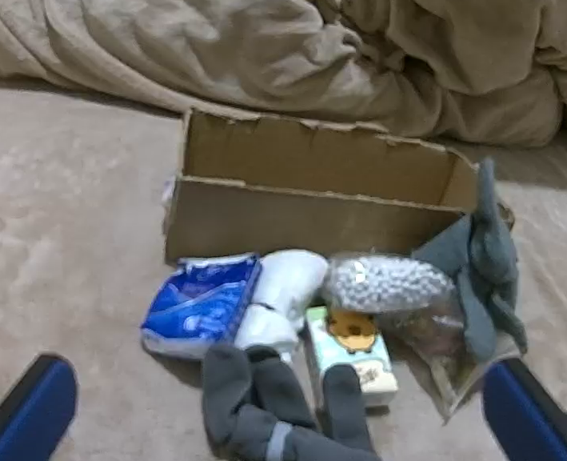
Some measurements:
camera proximity the open cardboard box near column 312, row 220 vs the heaped tan duvet near column 280, row 12 = open cardboard box
line length the grey-blue plush toy near column 484, row 268 to the open cardboard box near column 312, row 220 (metres) = 0.119
the green tissue pack near column 356, row 356 depth estimate (metres) = 0.281
viewer distance to the blue tissue pack near column 200, row 308 (metres) = 0.269
depth reading for the grey-blue plush toy near column 484, row 268 (metres) = 0.304
the spot at column 496, row 5 depth estimate (metres) = 0.450
farther object (the spot at column 127, row 444 | the spot at column 2, row 438) = spot at column 127, row 444
